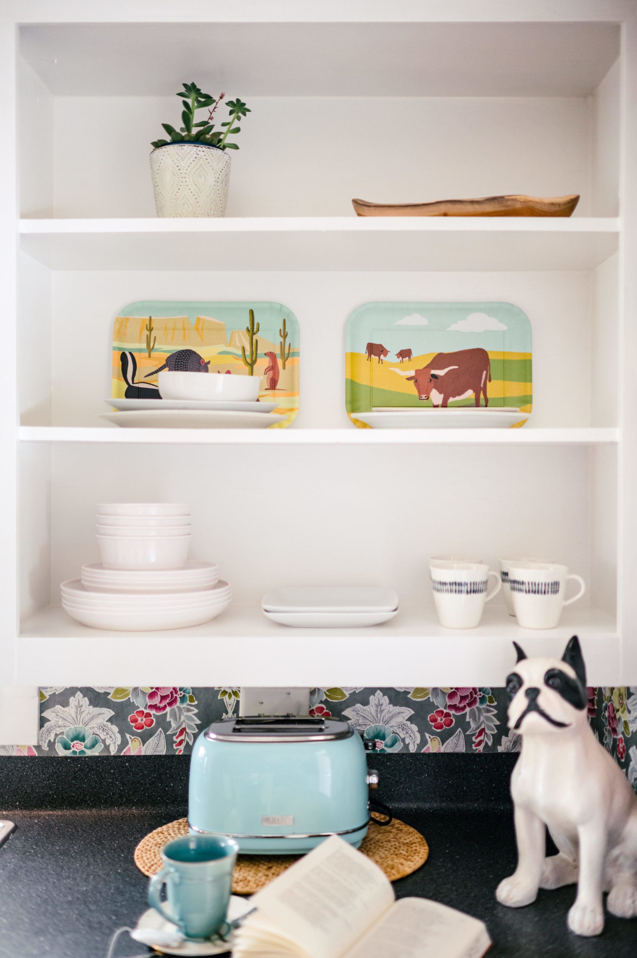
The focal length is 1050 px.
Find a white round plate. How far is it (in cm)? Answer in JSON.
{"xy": [192, 419], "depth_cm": 155.7}
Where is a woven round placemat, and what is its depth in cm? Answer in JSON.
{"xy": [267, 867], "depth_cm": 150.6}
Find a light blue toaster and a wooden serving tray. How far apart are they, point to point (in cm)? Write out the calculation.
Light blue toaster: pixel (280, 784), depth ≈ 150.2 cm
Wooden serving tray: pixel (472, 207), depth ≈ 155.7 cm
Offset in the image plane ≈ 88.6 cm
Depth offset = 155.7 - 150.2 = 5.5 cm
Straight-line distance = √(offset in the image plane² + depth offset²) = √(88.6² + 5.5²) = 88.8 cm
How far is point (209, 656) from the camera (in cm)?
152.7
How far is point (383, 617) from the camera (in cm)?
156.3
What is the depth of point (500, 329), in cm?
176.0
